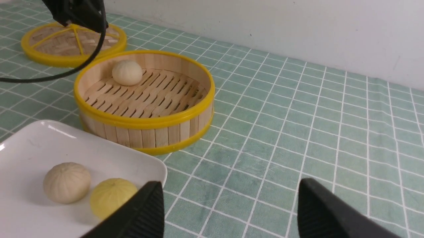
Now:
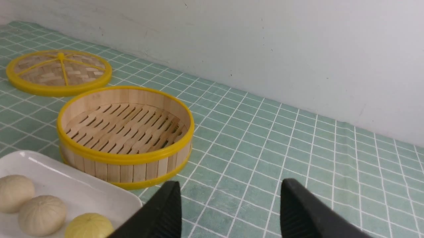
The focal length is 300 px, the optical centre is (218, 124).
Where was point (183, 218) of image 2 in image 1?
[209, 183]
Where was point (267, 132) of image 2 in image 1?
[293, 92]
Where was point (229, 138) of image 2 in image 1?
[252, 100]
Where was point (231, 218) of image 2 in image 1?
[259, 181]
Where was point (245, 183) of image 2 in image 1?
[272, 145]
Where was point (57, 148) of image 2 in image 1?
[77, 117]
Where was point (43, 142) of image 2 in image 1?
[63, 112]
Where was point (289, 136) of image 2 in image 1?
[317, 95]
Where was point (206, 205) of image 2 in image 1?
[233, 168]
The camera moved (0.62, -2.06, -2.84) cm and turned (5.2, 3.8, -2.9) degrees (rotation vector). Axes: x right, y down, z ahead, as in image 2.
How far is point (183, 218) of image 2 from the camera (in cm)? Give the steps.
In image 1: (209, 183)
Lens distortion: small
With the camera's turn undone = (209, 183) rotated by (-5.2, -3.8, 2.9) degrees = (185, 211)
Parallax in y = 211 - 218 = -7 px, too small to triangulate
Depth ≈ 44.0 cm
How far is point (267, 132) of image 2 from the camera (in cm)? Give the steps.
In image 1: (293, 92)
Lens distortion: small
With the camera's turn undone = (293, 92) rotated by (-5.2, -3.8, 2.9) degrees = (273, 123)
Parallax in y = 123 - 132 = -9 px, too small to triangulate
Depth ≈ 67.5 cm
